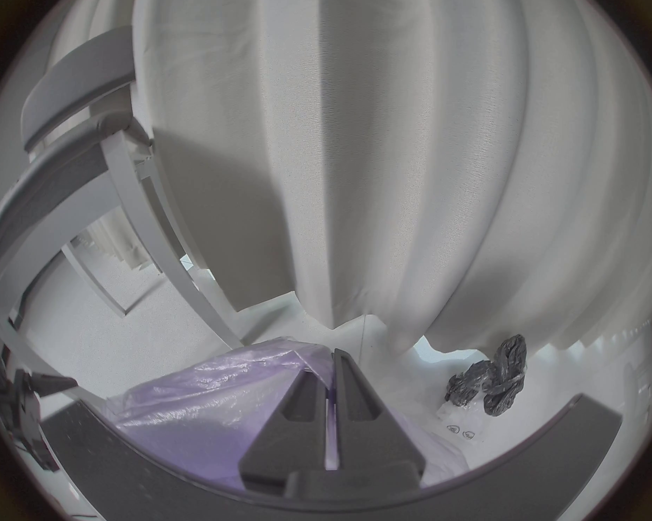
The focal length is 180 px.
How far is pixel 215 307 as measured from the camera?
1.478 ft

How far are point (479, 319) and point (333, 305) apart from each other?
245mm

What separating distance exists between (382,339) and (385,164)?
344mm

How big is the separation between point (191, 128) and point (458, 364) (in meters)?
0.613

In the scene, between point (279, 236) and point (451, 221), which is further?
point (279, 236)

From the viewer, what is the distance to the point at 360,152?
167mm

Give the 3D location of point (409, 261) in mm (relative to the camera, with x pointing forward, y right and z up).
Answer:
(240, 118, -2)

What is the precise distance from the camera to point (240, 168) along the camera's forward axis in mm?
237

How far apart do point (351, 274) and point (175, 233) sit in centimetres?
60.6

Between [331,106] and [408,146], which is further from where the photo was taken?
[408,146]

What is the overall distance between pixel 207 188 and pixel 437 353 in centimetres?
52.9

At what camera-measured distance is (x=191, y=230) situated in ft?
0.836

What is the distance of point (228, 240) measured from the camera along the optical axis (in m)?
0.298

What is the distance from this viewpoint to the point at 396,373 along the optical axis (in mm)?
312

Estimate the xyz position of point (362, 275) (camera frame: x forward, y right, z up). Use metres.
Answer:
(0.297, 0.061, -0.026)

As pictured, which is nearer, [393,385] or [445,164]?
[445,164]

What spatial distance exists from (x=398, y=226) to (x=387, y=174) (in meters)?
0.073

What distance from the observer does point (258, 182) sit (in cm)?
26.2

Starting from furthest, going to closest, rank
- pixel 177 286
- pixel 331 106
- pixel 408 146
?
pixel 177 286 > pixel 408 146 > pixel 331 106

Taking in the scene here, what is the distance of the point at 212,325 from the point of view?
273mm

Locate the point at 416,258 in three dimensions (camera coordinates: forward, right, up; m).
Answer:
(0.218, 0.116, 0.002)

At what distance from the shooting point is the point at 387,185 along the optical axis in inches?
7.89

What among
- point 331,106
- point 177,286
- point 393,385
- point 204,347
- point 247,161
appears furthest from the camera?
point 204,347
